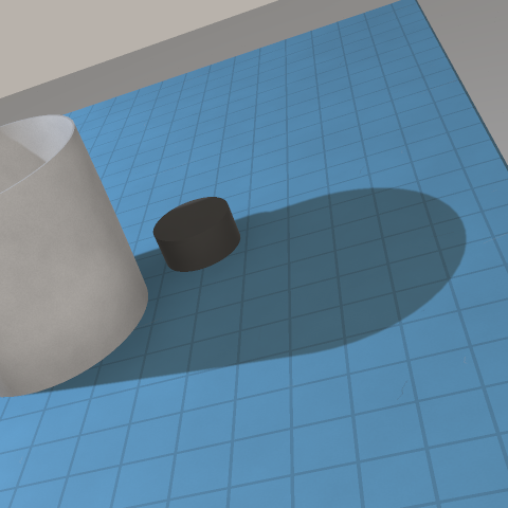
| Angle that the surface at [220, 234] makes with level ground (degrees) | 90 |
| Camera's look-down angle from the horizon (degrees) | 29 |
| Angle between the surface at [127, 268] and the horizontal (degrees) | 88 |
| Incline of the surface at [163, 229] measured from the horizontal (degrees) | 0 |
